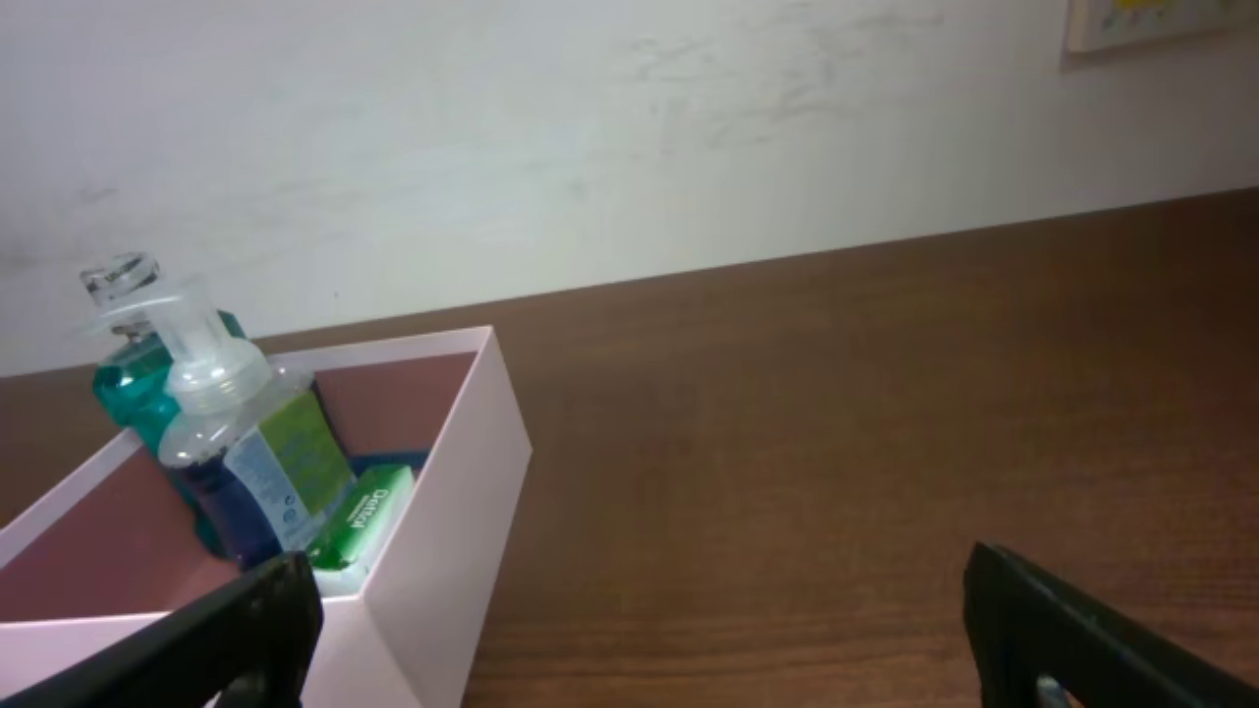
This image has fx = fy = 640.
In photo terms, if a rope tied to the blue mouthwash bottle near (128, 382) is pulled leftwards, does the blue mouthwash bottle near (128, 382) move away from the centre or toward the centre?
away from the centre
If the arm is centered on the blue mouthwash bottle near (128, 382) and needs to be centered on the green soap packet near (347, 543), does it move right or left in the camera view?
right
